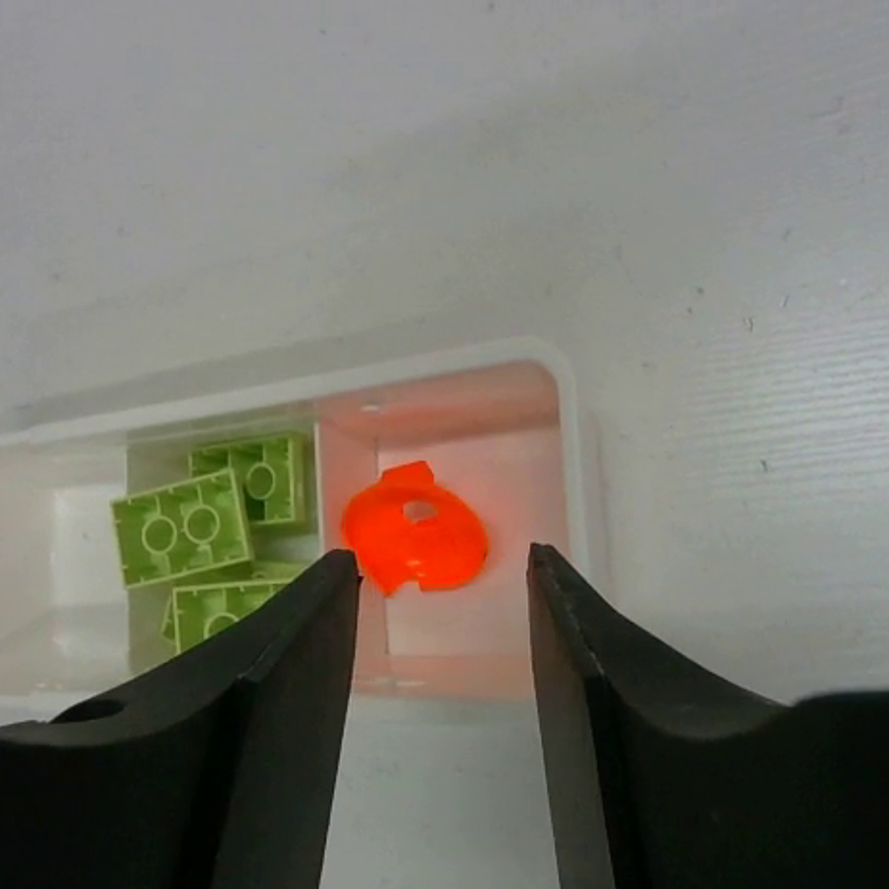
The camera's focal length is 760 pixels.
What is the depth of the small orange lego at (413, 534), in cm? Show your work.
Actual size ≈ 4.3 cm
Endpoints: (373, 486), (457, 586)
Apparent size = √((457 − 373)² + (586 − 486)²) = 131 px
Distance = focal length × actual size / apparent size = 760 × 4.3 / 131 = 24.9 cm
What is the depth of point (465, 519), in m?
0.243
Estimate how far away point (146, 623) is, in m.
0.275
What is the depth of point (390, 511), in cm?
25.5
